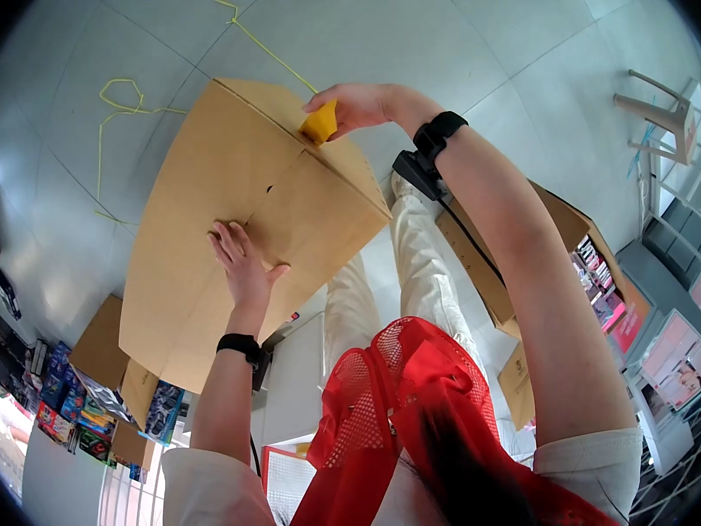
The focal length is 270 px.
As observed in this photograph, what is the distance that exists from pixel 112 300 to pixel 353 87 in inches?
61.95

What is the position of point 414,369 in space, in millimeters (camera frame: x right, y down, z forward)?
(89, 148, 345)

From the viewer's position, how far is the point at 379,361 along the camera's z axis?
1.364 ft

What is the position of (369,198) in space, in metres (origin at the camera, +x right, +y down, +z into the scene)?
(0.029, -0.096, 0.395)

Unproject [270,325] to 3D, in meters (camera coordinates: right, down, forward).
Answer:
(-0.164, 0.127, 0.524)

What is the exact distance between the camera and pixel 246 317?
0.360 m

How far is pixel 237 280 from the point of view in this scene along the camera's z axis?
1.287ft

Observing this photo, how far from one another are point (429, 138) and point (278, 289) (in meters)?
0.369

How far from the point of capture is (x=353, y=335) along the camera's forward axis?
60.7cm

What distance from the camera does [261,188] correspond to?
374 mm

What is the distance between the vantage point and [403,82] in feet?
2.448

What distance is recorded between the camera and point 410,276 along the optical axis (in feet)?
2.204

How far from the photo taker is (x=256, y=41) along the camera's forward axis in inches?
23.51

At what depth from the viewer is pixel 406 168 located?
0.981ft

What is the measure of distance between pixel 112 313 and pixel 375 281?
1.551 m
